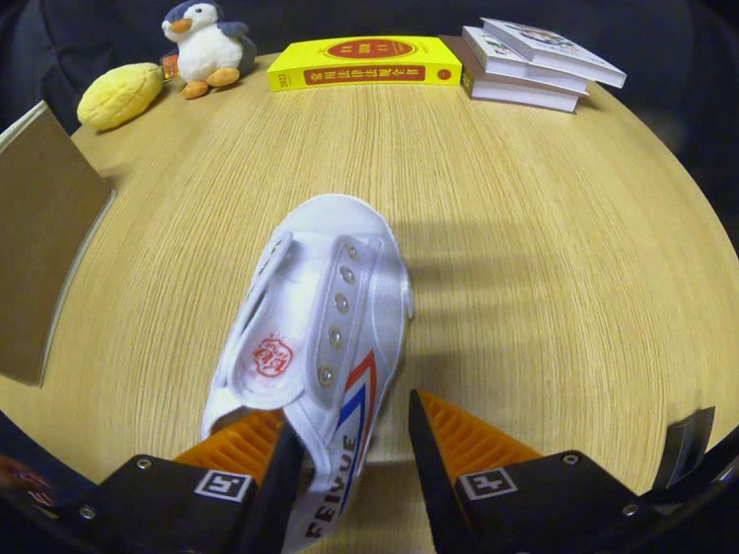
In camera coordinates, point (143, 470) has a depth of 6.0 cm.
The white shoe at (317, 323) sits 12.8 cm from the camera.
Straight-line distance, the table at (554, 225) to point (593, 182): 10.0 cm.
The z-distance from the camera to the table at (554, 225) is 23.5 cm.
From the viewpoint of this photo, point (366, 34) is 49.7 cm away.
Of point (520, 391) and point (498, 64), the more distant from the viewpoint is point (498, 64).
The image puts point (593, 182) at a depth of 26.0 cm.
